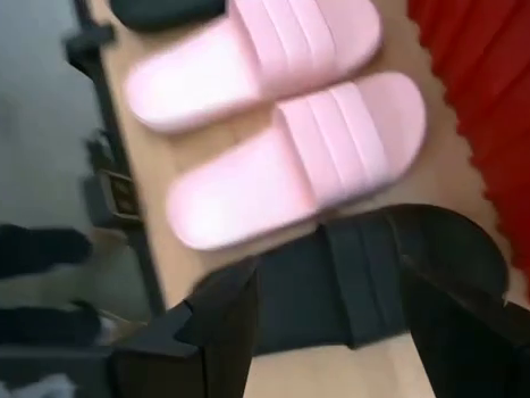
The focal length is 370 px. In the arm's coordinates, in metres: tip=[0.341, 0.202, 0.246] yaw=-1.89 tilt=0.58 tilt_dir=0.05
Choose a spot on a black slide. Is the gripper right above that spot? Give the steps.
Black slide: at (327, 317)
Where the gripper would land: (361, 270)
Gap right in the image ≈ -0.031 m
Gap up in the image ≈ -0.040 m
Image right, in the arm's axes = (cos(yaw), sin(yaw)) = (cos(-1.89), sin(-1.89)) = (-0.314, -0.949)
Image up, in the arm's axes = (-sin(yaw), cos(yaw)) = (0.949, -0.314)
Move = gap right · image right + gap up · image up = -0.031 · (-0.314, -0.949) + (-0.040) · (0.949, -0.314) = (-0.028, 0.042) m
Target = tip + move = (0.341, 0.202) + (-0.028, 0.042) = (0.313, 0.244) m
Length of the move = √((-0.028)² + 0.042²) = 0.050 m
Lined up (within 0.02 m)? 0.050 ≥ 0.02, so no
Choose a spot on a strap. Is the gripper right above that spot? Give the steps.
Strap: at (331, 126)
Where the gripper would land: (361, 270)
Gap right in the image ≈ -0.019 m
Gap up in the image ≈ 0.108 m
Image right, in the arm's axes = (cos(yaw), sin(yaw)) = (cos(-1.89), sin(-1.89)) = (-0.314, -0.949)
Image up, in the arm's axes = (-sin(yaw), cos(yaw)) = (0.949, -0.314)
Move = gap right · image right + gap up · image up = -0.019 · (-0.314, -0.949) + 0.108 · (0.949, -0.314) = (0.108, -0.016) m
Target = tip + move = (0.341, 0.202) + (0.108, -0.016) = (0.449, 0.186) m
Length of the move = √(0.108² + (-0.016)²) = 0.109 m
Lined up (within 0.02 m)? 0.109 ≥ 0.02, so no
